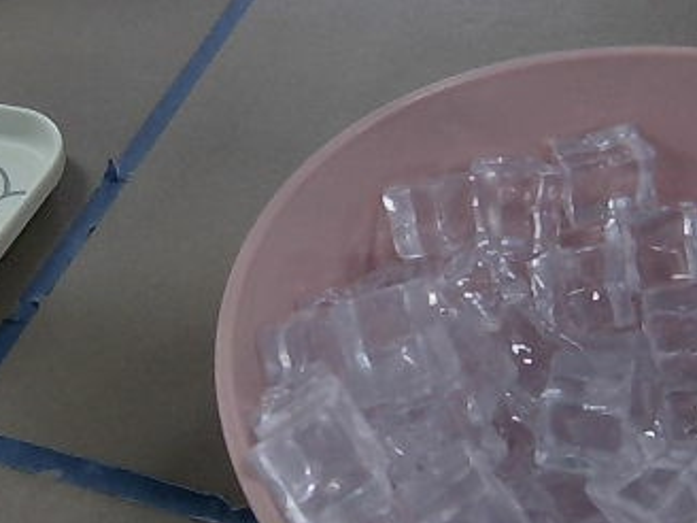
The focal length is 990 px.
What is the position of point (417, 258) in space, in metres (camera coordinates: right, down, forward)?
(0.019, -0.001, 0.272)

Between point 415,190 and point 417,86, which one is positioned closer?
point 415,190

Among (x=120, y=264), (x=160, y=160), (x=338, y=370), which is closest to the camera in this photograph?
(x=338, y=370)

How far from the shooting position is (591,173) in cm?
27.9

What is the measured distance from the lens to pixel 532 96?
11.03 inches

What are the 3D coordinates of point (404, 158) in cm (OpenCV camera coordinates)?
(1.6, -2.9, 27.7)

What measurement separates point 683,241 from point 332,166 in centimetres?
10.0

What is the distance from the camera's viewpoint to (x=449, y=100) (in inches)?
10.88

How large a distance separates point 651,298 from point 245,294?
0.367ft

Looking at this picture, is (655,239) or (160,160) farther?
(160,160)

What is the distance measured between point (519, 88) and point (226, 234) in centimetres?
13.7

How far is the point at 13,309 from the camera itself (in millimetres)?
350

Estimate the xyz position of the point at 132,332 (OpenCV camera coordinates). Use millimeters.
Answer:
(-74, 25, 339)

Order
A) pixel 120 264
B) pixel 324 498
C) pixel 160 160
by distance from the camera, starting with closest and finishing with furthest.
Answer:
pixel 324 498, pixel 120 264, pixel 160 160

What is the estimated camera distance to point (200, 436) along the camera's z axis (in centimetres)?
30.6

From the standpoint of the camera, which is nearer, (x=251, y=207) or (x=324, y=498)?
(x=324, y=498)

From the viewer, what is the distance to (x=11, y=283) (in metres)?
0.36

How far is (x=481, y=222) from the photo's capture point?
0.28 meters

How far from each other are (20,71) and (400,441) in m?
0.30

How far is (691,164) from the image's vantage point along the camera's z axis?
0.928 feet

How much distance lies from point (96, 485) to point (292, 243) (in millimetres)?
104

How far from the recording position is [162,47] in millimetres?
462

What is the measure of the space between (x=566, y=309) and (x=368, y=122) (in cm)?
7.4
